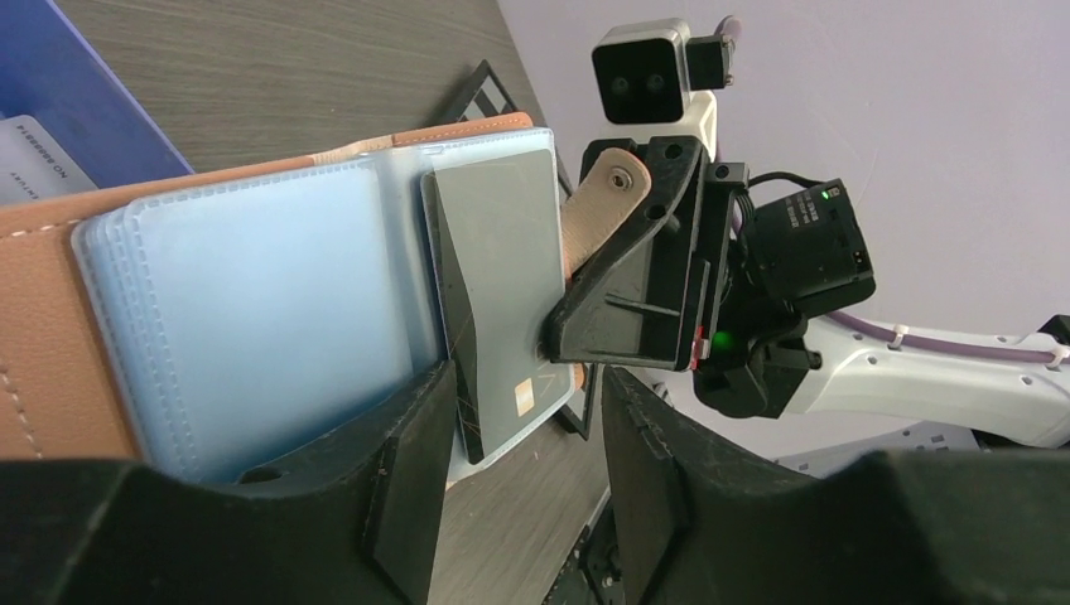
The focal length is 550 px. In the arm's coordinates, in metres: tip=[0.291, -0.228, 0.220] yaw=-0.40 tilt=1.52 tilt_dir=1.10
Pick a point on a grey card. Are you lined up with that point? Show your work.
Grey card: at (488, 198)
Spot straight below the gripper: (490, 382)
Error right in the image ≈ -0.029 m
Error up in the image ≈ 0.035 m
Image right, in the arm's axes = (cos(yaw), sin(yaw)) = (cos(-0.40), sin(-0.40)) = (0.921, -0.389)
Image up, in the arm's axes = (-sin(yaw), cos(yaw)) = (0.389, 0.921)
Move = error right × image right + error up × image up = -0.029 × (0.921, -0.389) + 0.035 × (0.389, 0.921) = (-0.013, 0.044) m
New position = tip + move = (0.291, -0.228) + (-0.013, 0.044) = (0.278, -0.184) m
Length of the move = √((-0.013)² + 0.044²) = 0.046 m
Lined up (within 0.02 m)? 0.046 ≥ 0.02, so no
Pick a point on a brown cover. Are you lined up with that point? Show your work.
Brown cover: at (61, 419)
Spot straight below the gripper: (490, 382)
Error right in the image ≈ -0.086 m
Error up in the image ≈ -0.040 m
Image right, in the arm's axes = (cos(yaw), sin(yaw)) = (cos(-0.40), sin(-0.40)) = (0.921, -0.389)
Image up, in the arm's axes = (-sin(yaw), cos(yaw)) = (0.389, 0.921)
Move = error right × image right + error up × image up = -0.086 × (0.921, -0.389) + (-0.040) × (0.389, 0.921) = (-0.095, -0.003) m
New position = tip + move = (0.291, -0.228) + (-0.095, -0.003) = (0.196, -0.231) m
Length of the move = √((-0.095)² + (-0.003)²) = 0.095 m
Lined up (within 0.02 m)? 0.095 ≥ 0.02, so no
